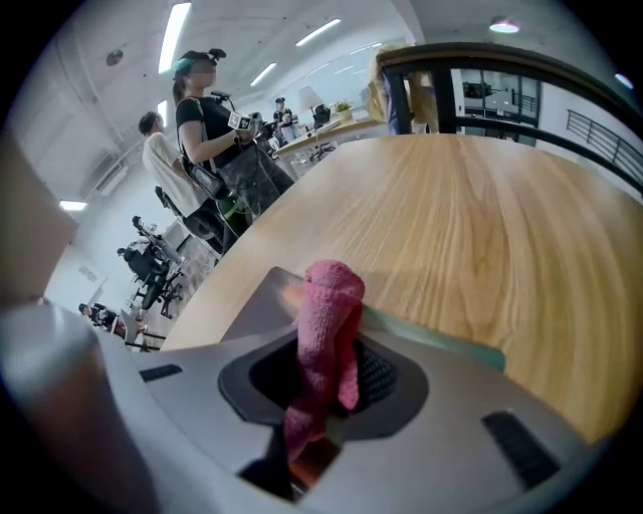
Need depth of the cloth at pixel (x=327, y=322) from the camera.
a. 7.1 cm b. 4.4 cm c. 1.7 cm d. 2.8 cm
a

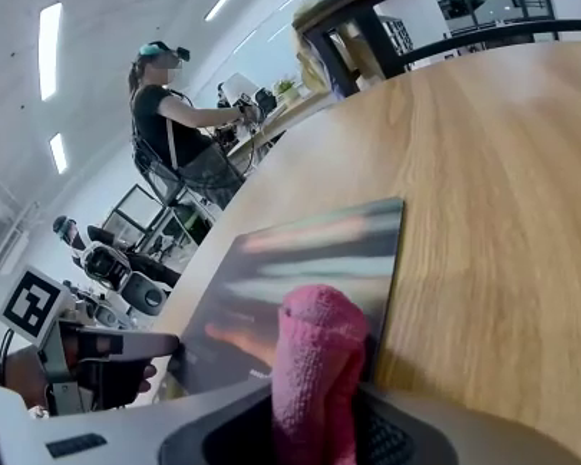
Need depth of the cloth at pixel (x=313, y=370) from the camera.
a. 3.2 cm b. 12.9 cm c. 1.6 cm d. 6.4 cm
d

